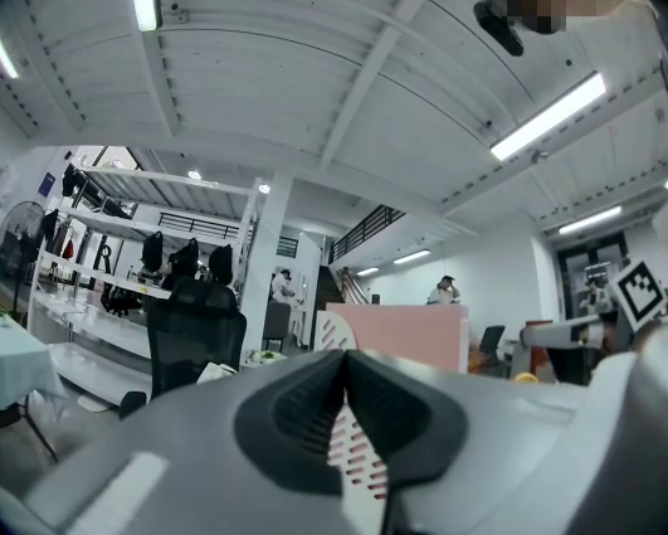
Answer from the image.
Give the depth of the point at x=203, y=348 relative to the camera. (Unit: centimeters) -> 82
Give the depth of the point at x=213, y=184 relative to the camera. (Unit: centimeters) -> 121
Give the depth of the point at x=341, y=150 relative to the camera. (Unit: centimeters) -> 200
